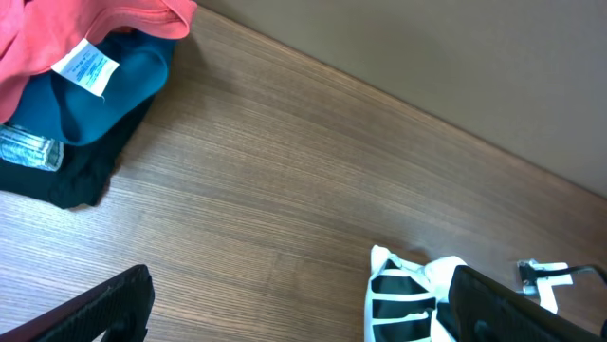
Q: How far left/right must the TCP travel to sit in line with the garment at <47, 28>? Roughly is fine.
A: The left/right gap between the gripper fingers and the garment at <47, 28> measures 19 centimetres left.
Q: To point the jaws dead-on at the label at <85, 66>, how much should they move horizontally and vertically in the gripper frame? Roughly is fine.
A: The alignment correction needed for the label at <85, 66> in the gripper's frame is 18 centimetres left and 4 centimetres up.
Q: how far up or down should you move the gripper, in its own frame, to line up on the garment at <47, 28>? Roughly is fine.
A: For the arm to point straight at the garment at <47, 28>, its up/down shift in gripper coordinates is 7 centimetres up.
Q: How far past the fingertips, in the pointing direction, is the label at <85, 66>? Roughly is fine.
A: Only counting the approach direction, the label at <85, 66> is forward of the fingertip plane by 19 centimetres.
